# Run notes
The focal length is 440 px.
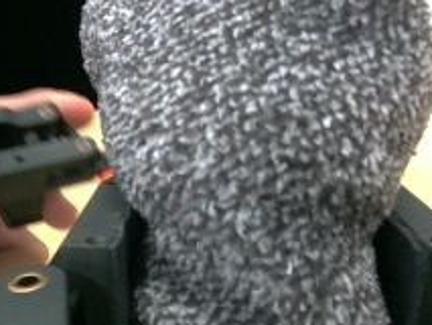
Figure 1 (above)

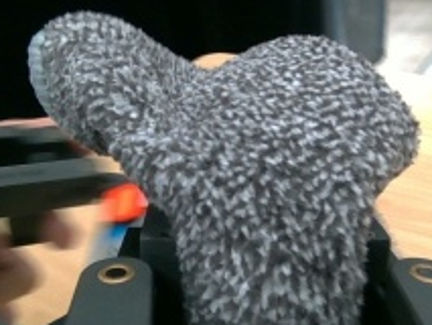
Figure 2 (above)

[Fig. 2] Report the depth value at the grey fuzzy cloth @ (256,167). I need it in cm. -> 7.2 centimeters
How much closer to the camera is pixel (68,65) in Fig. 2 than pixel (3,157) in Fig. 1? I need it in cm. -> 6.6 centimeters
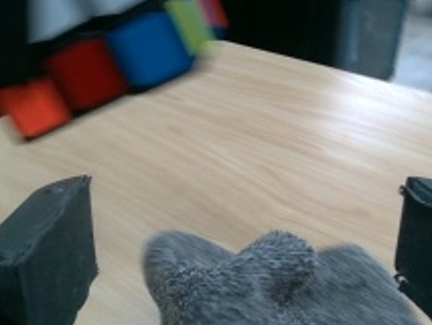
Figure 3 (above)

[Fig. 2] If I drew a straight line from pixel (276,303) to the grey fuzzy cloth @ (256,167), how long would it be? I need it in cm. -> 2.2 centimeters
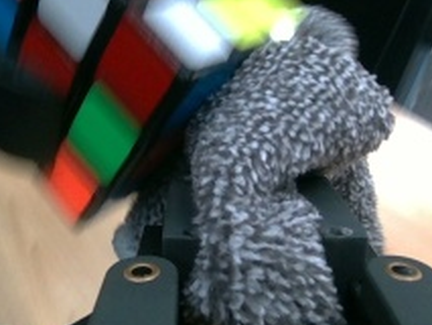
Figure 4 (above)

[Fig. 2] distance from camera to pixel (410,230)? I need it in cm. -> 32.0 centimeters
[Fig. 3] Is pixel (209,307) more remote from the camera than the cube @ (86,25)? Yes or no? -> yes
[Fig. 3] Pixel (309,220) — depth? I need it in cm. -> 32.4 centimeters
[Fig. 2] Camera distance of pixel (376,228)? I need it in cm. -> 7.9 centimeters
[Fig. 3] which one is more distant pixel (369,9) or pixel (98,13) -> pixel (369,9)
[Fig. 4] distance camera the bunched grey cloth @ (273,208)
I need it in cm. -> 7.9 centimeters
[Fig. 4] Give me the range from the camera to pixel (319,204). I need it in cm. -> 8.6 centimeters
